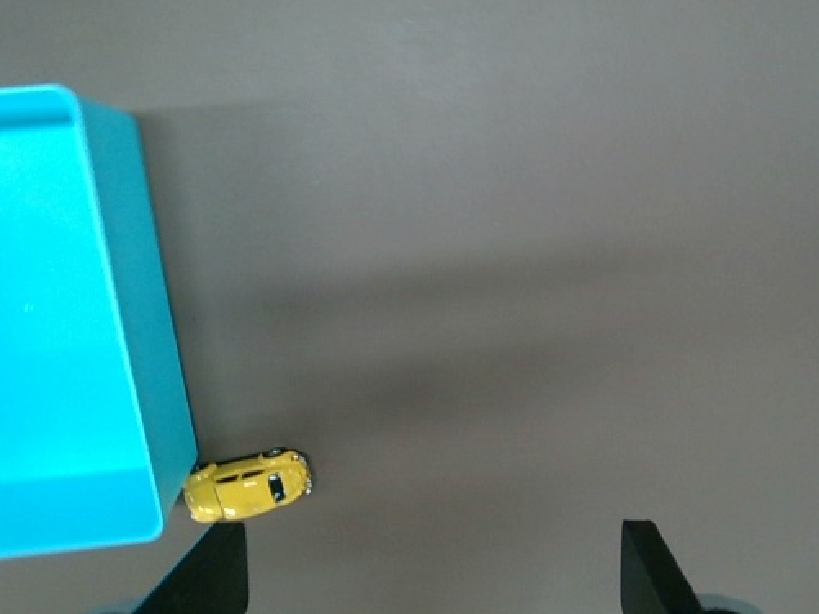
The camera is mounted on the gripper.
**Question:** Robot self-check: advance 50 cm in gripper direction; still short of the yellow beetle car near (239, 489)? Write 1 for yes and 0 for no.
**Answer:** 0

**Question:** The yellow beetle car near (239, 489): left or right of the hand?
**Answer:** left

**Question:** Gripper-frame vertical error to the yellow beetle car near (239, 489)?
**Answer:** 13.5 cm down

